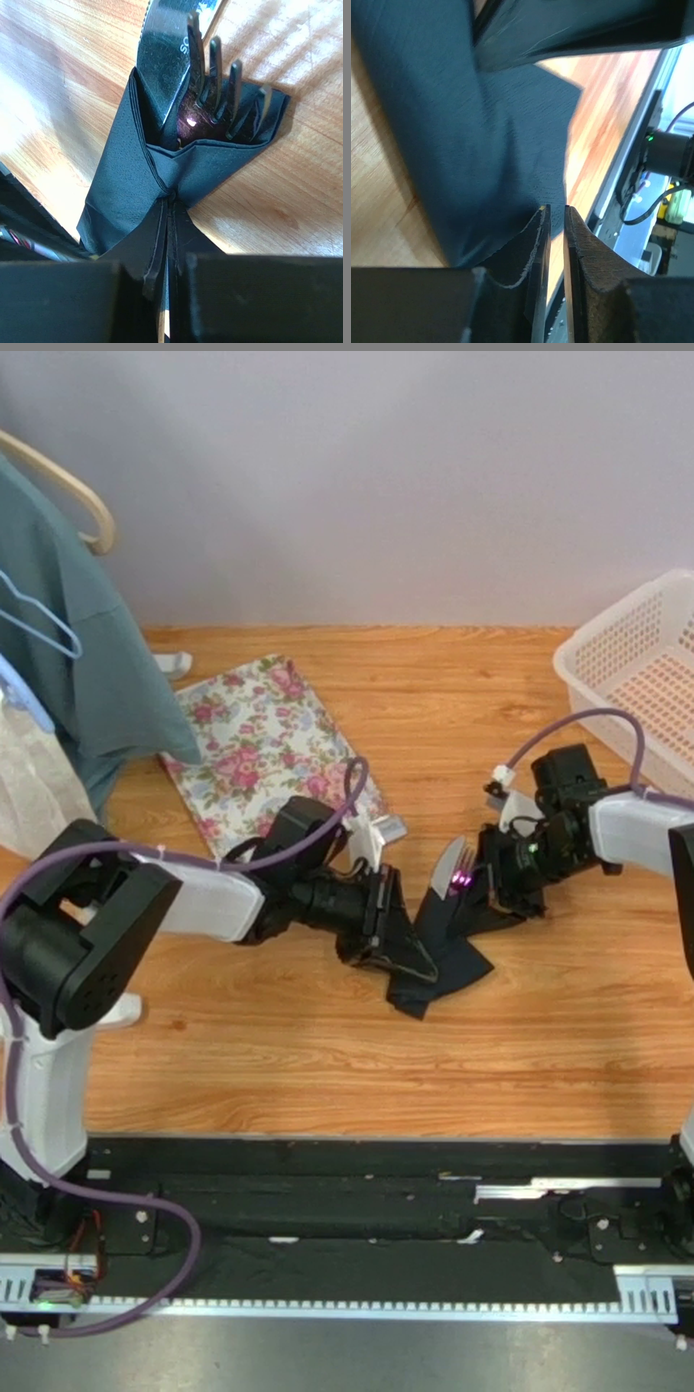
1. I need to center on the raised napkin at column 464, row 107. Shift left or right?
left
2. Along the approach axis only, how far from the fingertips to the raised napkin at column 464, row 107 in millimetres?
14
